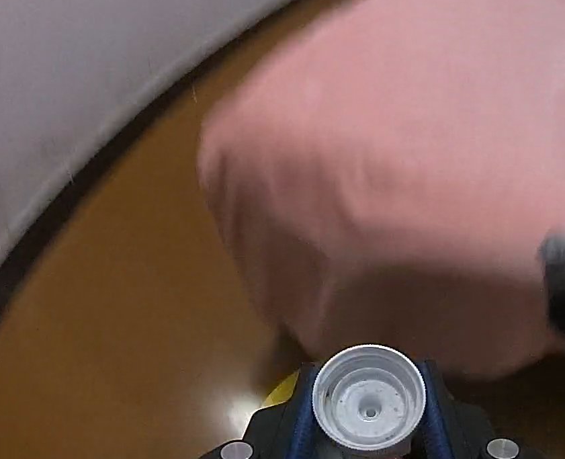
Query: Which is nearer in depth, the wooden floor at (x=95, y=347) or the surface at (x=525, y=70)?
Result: surface at (x=525, y=70)
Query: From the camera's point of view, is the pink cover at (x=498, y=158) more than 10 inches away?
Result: yep
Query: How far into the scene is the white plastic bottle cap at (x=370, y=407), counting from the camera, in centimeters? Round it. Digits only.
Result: 11
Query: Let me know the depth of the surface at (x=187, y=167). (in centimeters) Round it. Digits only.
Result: 103
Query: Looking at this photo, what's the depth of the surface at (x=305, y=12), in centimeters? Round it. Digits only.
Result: 179
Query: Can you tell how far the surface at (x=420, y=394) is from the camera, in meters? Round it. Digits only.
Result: 0.10
